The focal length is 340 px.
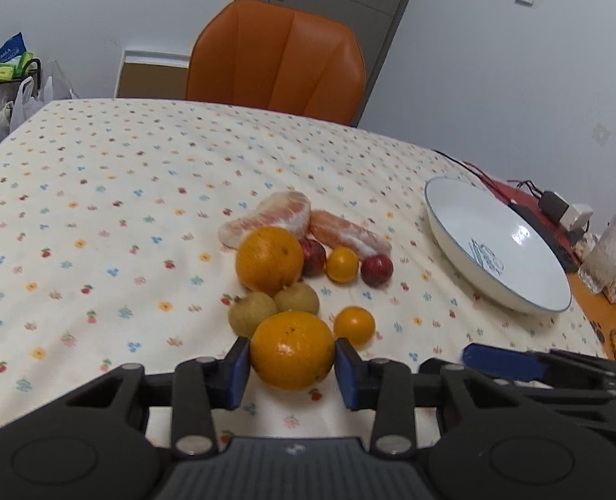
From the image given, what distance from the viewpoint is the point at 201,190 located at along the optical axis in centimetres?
27.6

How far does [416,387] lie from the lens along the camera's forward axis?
0.10m

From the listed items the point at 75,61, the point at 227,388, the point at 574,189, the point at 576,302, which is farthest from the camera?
the point at 75,61

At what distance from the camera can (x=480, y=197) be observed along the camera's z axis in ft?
1.30

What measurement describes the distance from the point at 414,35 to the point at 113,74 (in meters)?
1.59

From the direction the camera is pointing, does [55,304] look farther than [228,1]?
No

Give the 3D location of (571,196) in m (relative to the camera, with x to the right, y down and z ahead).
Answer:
(0.784, -0.168, 0.775)

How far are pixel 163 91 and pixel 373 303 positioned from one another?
5.396 ft

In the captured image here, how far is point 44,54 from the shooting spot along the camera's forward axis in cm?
115.3

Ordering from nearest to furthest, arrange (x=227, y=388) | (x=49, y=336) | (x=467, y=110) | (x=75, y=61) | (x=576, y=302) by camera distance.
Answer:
(x=227, y=388)
(x=49, y=336)
(x=576, y=302)
(x=467, y=110)
(x=75, y=61)

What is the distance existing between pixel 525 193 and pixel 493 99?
1.983 ft

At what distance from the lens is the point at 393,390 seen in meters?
0.09

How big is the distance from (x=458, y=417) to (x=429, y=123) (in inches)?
61.55

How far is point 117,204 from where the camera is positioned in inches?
9.19

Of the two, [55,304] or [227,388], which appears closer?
[227,388]

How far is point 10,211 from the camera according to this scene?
189mm

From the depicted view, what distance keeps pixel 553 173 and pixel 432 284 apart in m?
0.91

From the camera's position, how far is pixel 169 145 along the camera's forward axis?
0.32m

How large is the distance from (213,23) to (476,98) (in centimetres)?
99.5

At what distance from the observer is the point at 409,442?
2.37 inches

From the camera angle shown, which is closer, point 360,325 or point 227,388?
point 227,388

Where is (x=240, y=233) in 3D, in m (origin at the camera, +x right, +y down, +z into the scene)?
(-0.047, -0.012, 0.235)

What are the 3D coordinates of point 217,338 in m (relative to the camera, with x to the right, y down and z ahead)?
(-0.050, 0.049, 0.181)
